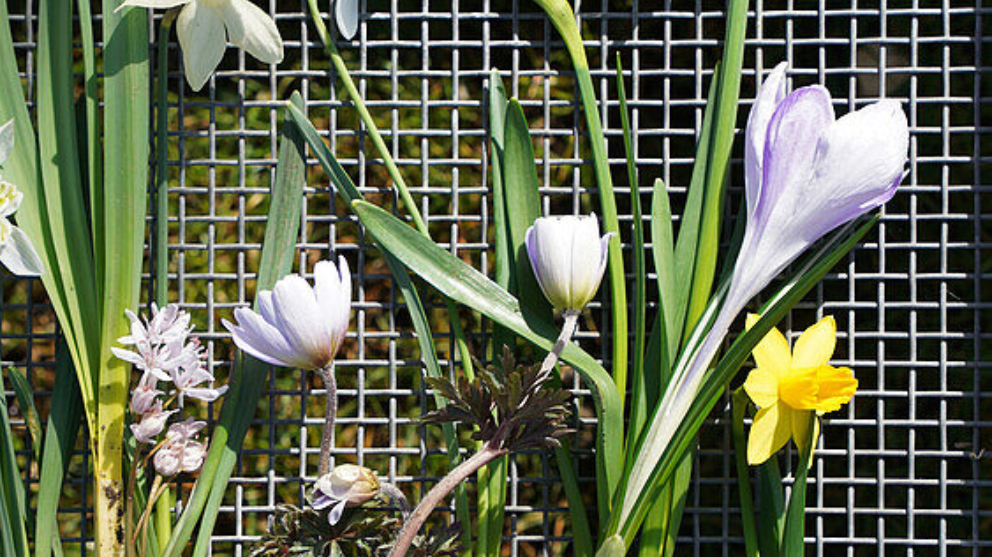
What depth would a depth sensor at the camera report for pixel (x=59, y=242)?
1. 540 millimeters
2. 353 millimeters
2.
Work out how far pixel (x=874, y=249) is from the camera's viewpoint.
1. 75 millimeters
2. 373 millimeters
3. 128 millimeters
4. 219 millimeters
2.
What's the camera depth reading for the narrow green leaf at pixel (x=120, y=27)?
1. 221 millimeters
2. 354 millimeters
2.
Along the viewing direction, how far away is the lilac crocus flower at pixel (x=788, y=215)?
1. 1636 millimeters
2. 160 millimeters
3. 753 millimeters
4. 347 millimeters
4.
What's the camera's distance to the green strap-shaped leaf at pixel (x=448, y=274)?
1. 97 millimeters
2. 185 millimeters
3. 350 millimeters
3.
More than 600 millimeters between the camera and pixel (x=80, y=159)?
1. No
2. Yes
1.
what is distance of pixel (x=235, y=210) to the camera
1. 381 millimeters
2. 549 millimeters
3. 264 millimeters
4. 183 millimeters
1.
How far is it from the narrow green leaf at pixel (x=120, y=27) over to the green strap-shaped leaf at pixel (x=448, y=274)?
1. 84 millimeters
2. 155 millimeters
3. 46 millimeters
1.
